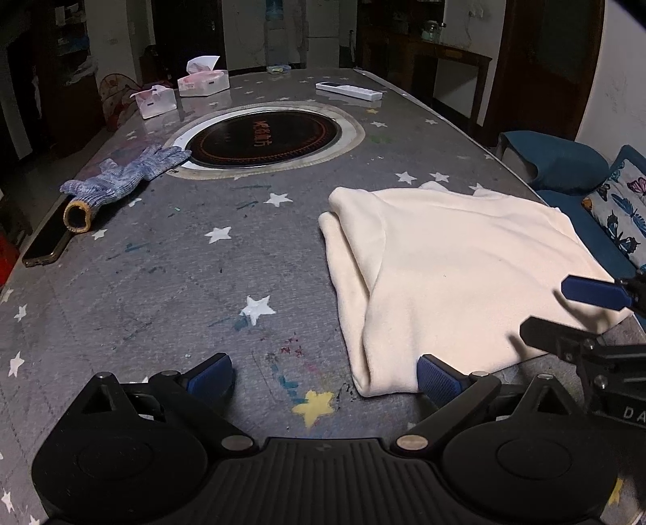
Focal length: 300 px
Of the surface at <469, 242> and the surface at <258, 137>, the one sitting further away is the surface at <258, 137>.
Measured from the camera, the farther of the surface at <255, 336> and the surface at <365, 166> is the surface at <365, 166>.
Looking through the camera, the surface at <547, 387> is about 74 mm away.
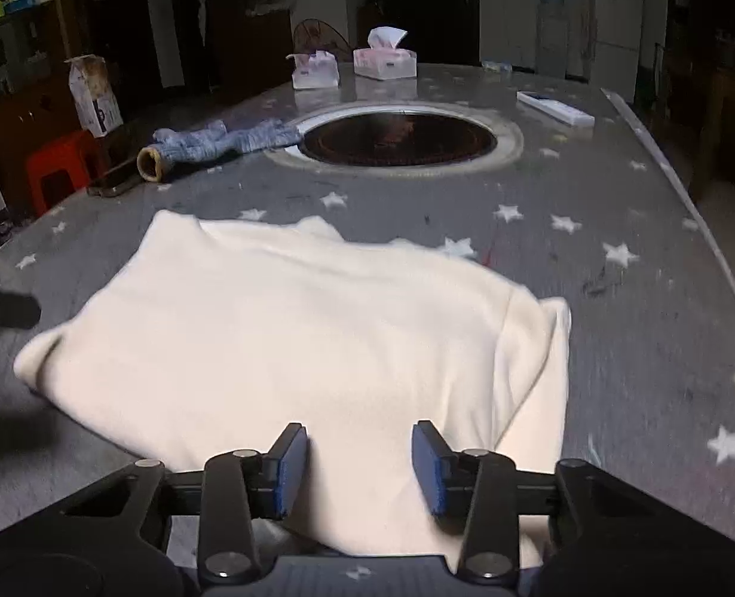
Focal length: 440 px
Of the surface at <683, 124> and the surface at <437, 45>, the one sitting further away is the surface at <437, 45>.
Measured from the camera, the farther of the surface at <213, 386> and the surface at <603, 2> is the surface at <603, 2>.
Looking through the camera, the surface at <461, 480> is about 98 mm away.
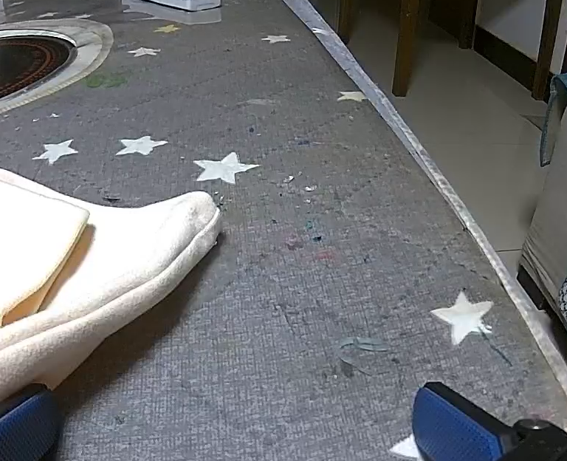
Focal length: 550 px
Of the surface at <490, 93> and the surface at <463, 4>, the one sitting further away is the surface at <463, 4>.
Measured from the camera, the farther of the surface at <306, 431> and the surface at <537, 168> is the surface at <537, 168>.
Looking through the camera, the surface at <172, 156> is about 273 mm away.
